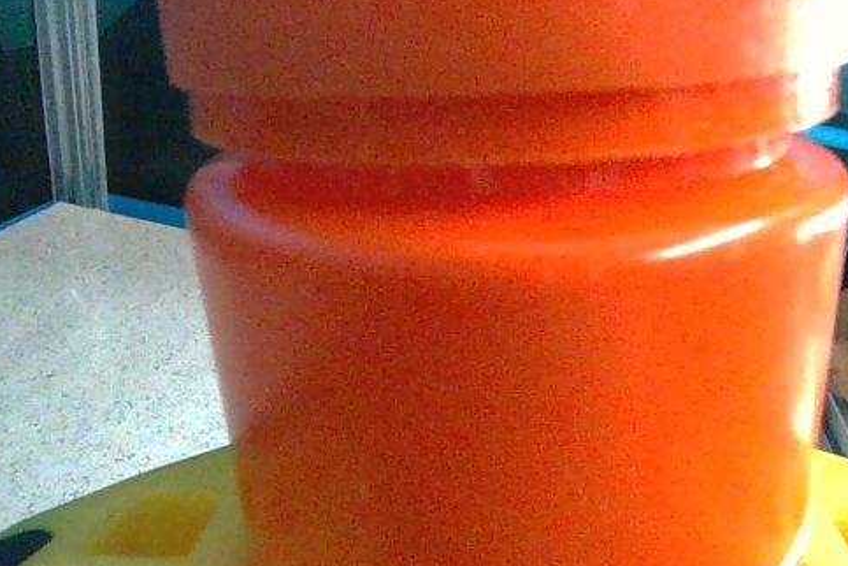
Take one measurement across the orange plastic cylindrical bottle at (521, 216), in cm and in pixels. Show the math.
Real size ~ 5.1 cm
Opposite edges: (190, 216), (847, 216)
Apparent size = 847 - 190 = 657 px
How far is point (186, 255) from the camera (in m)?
0.652
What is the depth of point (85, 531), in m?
0.063
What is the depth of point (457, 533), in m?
0.049
